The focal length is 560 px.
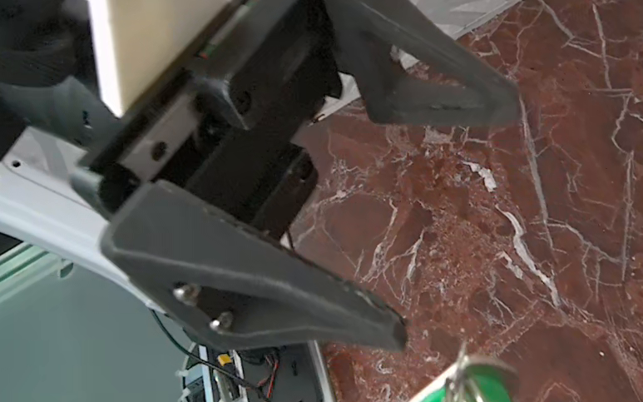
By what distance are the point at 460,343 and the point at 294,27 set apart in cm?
41.3

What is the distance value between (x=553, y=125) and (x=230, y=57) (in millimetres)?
510

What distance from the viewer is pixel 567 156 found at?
57.5 cm

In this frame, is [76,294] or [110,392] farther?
[76,294]

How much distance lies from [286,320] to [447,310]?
408mm

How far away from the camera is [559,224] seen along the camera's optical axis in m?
0.545

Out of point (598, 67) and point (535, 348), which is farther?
point (598, 67)

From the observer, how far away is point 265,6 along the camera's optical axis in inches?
7.76

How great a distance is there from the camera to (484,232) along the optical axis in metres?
0.582

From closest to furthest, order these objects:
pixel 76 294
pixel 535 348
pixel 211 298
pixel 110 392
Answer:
1. pixel 211 298
2. pixel 535 348
3. pixel 110 392
4. pixel 76 294

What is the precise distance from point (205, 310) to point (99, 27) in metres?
0.081

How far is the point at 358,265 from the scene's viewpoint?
0.640 m

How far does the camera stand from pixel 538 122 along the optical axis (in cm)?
61.4

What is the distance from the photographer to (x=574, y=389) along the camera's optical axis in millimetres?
466

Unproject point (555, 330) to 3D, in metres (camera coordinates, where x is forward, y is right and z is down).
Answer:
(0.497, 0.218, 0.112)

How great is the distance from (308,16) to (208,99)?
44 mm

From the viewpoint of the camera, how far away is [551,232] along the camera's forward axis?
1.782 feet

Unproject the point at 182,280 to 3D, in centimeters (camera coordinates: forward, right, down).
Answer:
(16.7, -3.5, 1.9)

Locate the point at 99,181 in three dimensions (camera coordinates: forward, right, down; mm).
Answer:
(182, -61, -6)

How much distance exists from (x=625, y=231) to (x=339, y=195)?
0.339 m

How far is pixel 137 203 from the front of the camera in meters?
0.166

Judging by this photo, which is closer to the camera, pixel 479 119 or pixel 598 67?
pixel 479 119

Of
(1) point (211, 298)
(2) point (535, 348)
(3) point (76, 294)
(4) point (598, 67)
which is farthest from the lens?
(3) point (76, 294)
